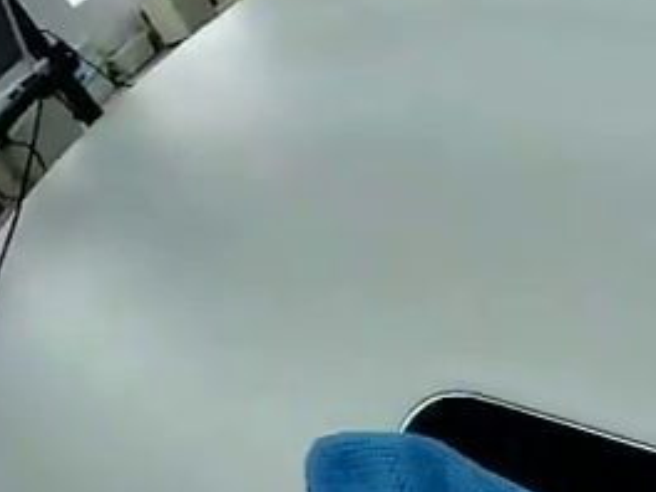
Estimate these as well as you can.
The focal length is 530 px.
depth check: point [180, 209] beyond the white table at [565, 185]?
yes
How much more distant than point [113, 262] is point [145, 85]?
about 35.2 cm
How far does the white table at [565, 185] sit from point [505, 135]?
about 5.0 cm
